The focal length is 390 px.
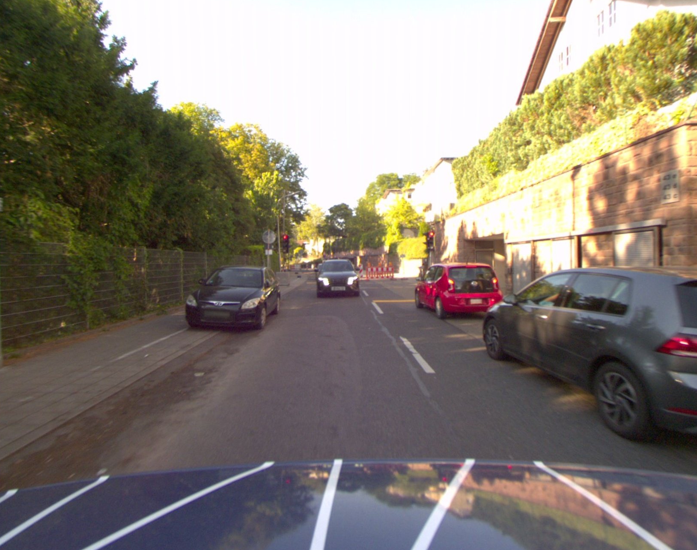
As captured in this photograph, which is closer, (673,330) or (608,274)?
(673,330)

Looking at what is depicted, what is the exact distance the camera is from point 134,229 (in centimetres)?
1039

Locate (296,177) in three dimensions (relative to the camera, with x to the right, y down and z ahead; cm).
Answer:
(-780, -1412, 5602)

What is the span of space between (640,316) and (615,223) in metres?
7.00

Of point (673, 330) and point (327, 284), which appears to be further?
point (327, 284)

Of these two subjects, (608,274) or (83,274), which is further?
(608,274)

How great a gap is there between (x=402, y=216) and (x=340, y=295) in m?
33.0

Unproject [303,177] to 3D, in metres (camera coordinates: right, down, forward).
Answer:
(-6.35, -13.40, 53.07)

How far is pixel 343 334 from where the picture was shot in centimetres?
877

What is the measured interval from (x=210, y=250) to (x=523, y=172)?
13.8 m

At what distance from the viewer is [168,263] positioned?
40.6 ft

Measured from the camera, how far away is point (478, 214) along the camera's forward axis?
17.7 meters

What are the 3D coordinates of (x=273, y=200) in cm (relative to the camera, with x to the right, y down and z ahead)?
(-771, -747, 3887)

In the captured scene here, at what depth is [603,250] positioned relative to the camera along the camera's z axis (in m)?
9.45

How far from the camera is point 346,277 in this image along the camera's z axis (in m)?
17.1

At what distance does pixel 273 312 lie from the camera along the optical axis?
11.4 meters

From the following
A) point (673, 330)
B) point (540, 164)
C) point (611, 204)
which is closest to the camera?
point (673, 330)

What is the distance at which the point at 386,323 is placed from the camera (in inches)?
402

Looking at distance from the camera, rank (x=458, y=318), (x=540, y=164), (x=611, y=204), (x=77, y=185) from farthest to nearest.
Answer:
(x=540, y=164) > (x=458, y=318) > (x=611, y=204) > (x=77, y=185)

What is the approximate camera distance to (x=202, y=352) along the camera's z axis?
7337 mm

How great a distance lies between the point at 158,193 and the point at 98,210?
2.09 m

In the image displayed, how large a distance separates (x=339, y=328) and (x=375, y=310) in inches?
128

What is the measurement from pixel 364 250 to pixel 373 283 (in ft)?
132
